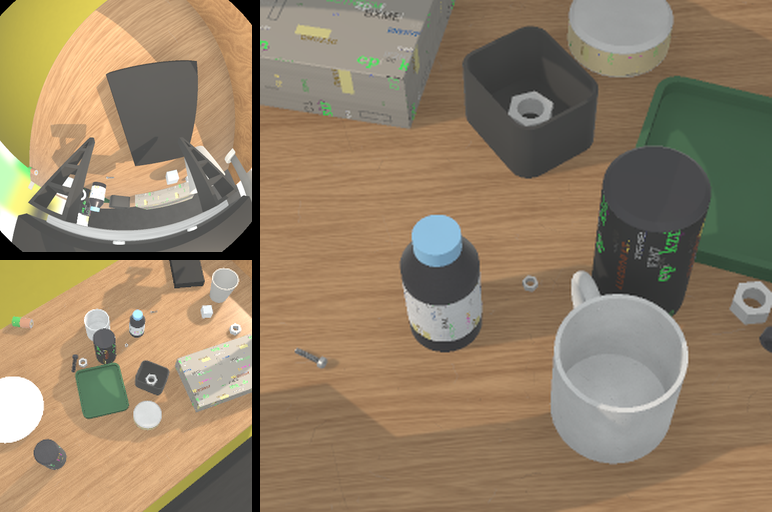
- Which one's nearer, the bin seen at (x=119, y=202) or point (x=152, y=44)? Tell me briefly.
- I'd say point (x=152, y=44).
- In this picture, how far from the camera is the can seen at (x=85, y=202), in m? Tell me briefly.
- Roughly 0.307 metres.
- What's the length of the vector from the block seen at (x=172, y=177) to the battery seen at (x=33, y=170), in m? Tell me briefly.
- roughly 0.598 metres
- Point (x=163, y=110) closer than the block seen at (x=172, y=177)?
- Yes
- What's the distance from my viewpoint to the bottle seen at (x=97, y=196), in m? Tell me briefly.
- Maybe 0.260 metres.
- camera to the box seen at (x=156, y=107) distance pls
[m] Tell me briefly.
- 0.113 metres or so.
